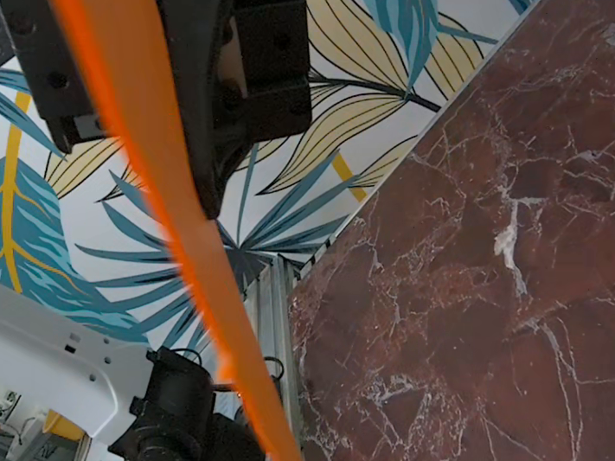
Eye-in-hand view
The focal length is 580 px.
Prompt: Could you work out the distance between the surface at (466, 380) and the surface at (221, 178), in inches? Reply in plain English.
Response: Just about 11 in.

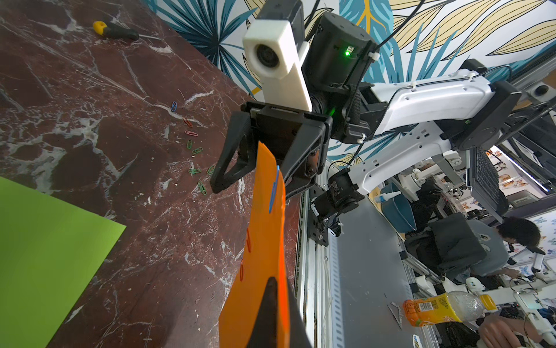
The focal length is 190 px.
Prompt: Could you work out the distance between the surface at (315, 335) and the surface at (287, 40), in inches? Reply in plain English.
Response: Just about 18 in.

